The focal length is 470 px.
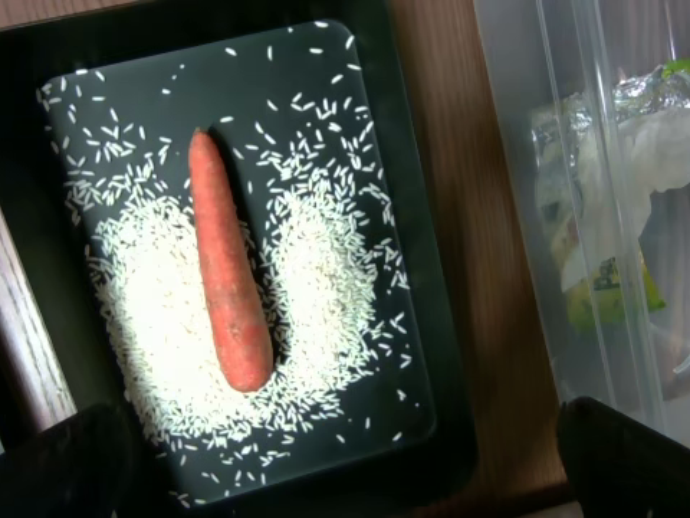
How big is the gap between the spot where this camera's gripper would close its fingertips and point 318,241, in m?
0.170

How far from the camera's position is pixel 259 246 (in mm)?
255

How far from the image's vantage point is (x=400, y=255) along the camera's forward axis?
0.877 feet

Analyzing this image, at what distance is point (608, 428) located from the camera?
77mm

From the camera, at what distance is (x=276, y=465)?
276 mm

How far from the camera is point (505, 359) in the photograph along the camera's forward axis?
0.943ft

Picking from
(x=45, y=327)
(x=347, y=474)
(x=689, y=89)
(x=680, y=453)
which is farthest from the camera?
(x=347, y=474)

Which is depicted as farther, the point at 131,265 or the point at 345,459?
the point at 345,459

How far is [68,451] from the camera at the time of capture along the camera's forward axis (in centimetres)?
7.8

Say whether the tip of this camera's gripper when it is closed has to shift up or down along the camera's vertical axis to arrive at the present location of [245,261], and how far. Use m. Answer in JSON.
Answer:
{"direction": "up", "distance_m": 0.033}

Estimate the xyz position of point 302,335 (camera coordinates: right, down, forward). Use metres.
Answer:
(-0.024, 0.044, 0.266)

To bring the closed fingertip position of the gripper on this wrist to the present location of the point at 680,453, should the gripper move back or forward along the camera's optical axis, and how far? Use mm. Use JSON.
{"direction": "back", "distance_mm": 29}

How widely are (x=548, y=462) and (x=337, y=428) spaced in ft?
0.470

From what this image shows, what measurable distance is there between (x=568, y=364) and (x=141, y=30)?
293 mm

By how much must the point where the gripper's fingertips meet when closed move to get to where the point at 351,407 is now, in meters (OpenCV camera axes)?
(0.006, 0.054, 0.182)

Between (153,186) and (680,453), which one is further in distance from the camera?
(153,186)

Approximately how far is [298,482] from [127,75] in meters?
0.245

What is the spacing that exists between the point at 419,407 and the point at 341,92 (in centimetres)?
18.8

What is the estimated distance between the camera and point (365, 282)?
0.875 feet

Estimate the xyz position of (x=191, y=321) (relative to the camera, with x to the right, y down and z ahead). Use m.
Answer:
(-0.084, 0.034, 0.256)

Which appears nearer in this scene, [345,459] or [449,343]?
[449,343]

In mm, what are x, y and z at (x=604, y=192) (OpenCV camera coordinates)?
(128, -33, 232)

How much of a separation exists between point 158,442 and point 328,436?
0.097m

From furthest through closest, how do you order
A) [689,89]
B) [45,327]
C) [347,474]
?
[347,474]
[689,89]
[45,327]

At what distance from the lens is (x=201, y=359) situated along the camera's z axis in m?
0.260

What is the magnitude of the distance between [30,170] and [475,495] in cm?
31.5

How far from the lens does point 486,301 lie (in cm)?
28.0
